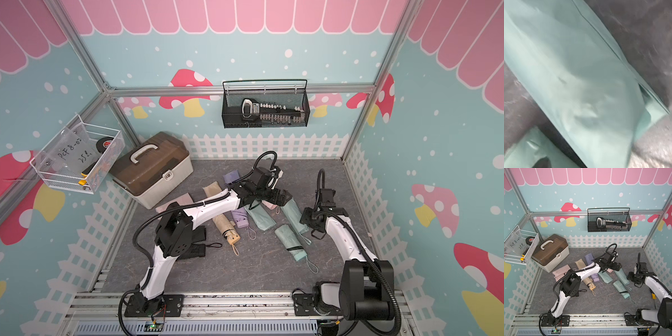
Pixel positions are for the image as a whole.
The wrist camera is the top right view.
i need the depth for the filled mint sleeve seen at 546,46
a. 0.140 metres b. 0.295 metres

a.

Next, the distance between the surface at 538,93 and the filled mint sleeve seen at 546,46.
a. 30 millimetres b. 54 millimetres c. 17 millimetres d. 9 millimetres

a.

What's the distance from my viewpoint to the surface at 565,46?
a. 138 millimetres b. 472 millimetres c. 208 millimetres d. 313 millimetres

a.

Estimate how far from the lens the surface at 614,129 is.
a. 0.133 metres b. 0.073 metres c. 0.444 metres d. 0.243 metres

a.

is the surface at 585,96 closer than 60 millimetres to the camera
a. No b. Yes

a.

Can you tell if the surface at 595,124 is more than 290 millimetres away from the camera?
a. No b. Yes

a.

